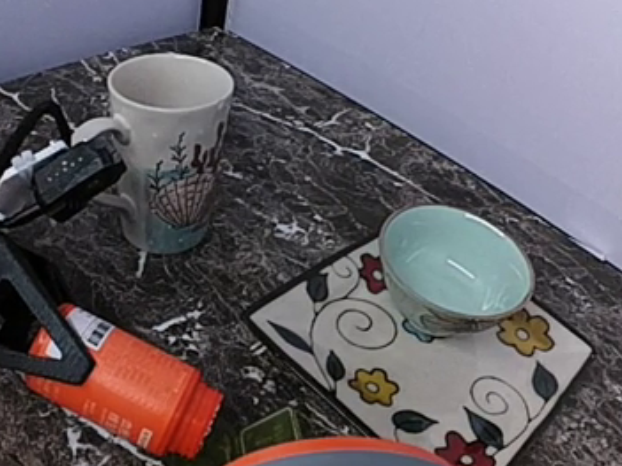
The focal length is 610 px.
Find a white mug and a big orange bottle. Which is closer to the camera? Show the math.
White mug: pixel (165, 130), depth ≈ 39.3 cm
Big orange bottle: pixel (146, 396), depth ≈ 29.0 cm
Compare the depths: 29.0 < 39.3
Answer: big orange bottle
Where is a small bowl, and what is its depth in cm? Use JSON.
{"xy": [458, 275], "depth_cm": 47.0}
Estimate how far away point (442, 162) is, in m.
0.677
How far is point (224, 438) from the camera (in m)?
0.362
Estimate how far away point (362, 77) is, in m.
0.762
